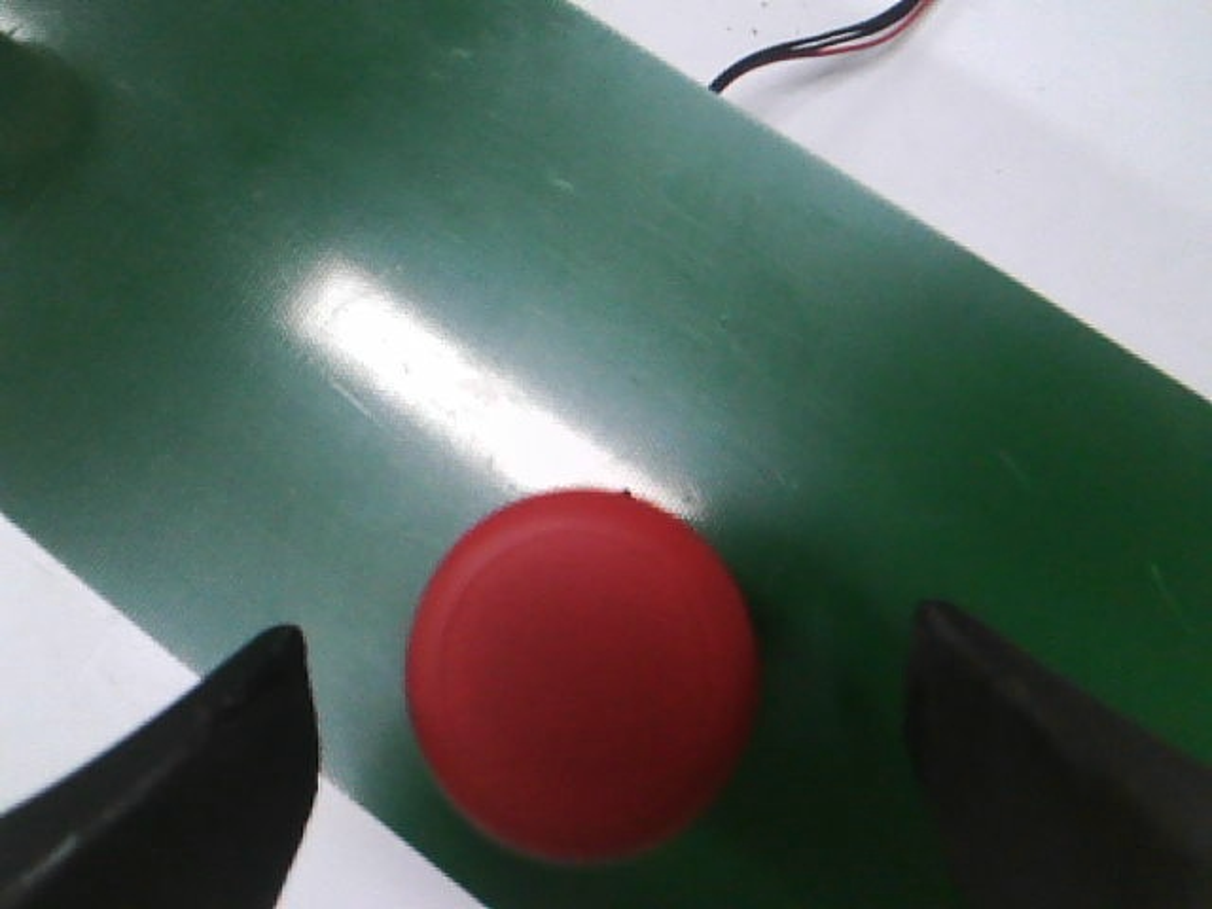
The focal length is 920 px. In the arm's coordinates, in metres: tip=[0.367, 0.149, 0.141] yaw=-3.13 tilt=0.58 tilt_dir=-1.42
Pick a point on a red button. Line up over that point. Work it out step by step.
Red button: at (582, 671)
Spot straight below the gripper: (617, 686)
Gap right in the image ≈ -0.004 m
Gap up in the image ≈ 0.002 m
Image right, in the arm's axes = (cos(yaw), sin(yaw)) = (cos(-3.13), sin(-3.13)) = (-1.000, -0.012)
Image up, in the arm's axes = (-sin(yaw), cos(yaw)) = (0.012, -1.000)
Move = gap right × image right + gap up × image up = -0.004 × (-1.000, -0.012) + 0.002 × (0.012, -1.000) = (0.004, -0.002) m
Target = tip + move = (0.367, 0.149) + (0.004, -0.002) = (0.371, 0.147) m
Length of the move = √(0.004² + (-0.002)²) = 0.004 m
Lined up to begin with (within 0.02 m)? 0.004 < 0.02, so yes
